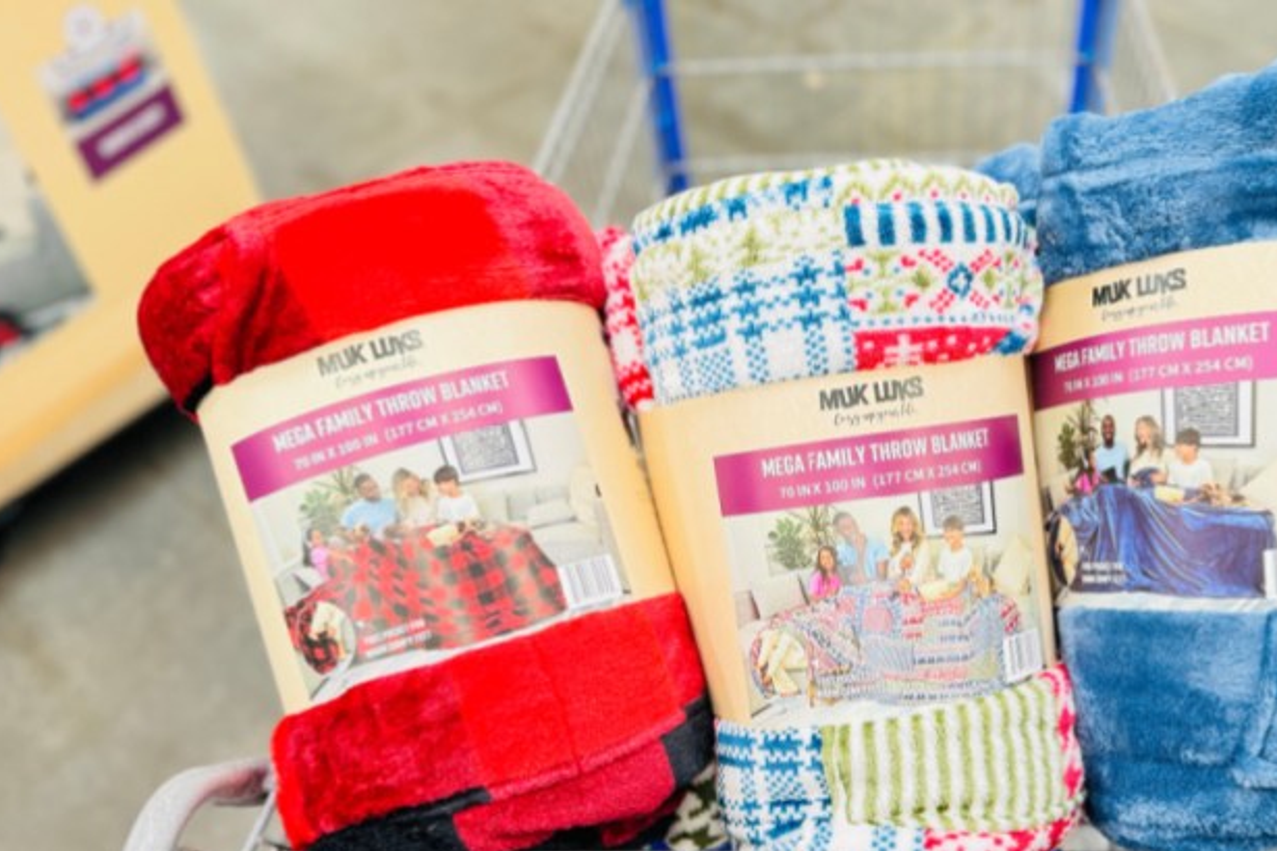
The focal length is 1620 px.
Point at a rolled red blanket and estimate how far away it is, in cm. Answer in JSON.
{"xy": [476, 530], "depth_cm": 67.4}
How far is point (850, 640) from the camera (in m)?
0.691
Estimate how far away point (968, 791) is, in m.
0.683
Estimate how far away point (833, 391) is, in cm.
67.9
